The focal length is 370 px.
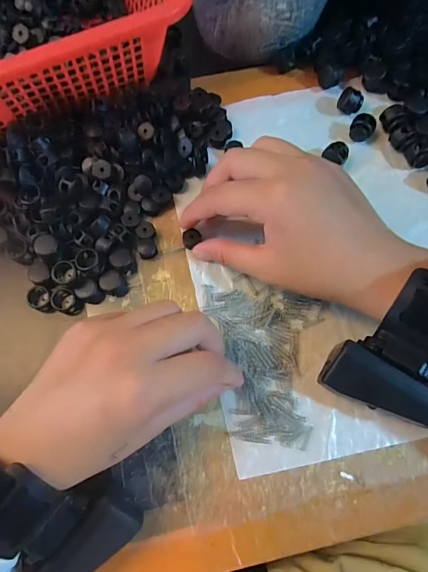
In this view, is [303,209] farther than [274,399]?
No

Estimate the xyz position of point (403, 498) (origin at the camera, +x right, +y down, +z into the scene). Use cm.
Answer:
(11.7, 13.1, 22.4)

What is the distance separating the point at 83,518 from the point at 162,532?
0.052 m

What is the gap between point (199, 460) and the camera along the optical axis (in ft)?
0.752

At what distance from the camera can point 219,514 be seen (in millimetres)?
219

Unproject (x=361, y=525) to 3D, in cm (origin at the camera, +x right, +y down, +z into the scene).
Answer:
(9.0, 14.6, 21.9)

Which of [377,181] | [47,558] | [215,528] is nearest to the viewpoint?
[47,558]

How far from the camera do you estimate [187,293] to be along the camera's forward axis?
0.264 meters

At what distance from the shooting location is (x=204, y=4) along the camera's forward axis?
0.312 metres

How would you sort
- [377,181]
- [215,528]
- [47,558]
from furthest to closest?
[377,181], [215,528], [47,558]

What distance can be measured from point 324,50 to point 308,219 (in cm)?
18.3

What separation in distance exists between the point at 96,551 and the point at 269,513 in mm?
103

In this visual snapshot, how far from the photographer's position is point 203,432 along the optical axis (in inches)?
9.24

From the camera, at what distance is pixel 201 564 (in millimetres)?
211

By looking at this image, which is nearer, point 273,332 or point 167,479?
point 167,479

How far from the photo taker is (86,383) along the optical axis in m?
0.178

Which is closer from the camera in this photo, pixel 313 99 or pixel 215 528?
pixel 215 528

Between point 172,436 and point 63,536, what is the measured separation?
0.080m

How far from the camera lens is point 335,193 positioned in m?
0.219

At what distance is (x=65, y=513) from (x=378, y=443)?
7.48 inches

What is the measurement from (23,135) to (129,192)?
93 mm

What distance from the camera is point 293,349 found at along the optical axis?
24.8 centimetres

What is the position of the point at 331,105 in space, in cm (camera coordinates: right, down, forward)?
(9.2, -14.1, 31.1)
